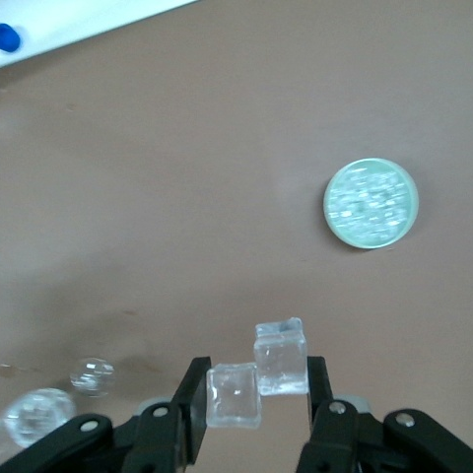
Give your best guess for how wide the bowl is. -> About 0.143 m.
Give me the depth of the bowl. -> About 0.596 m.
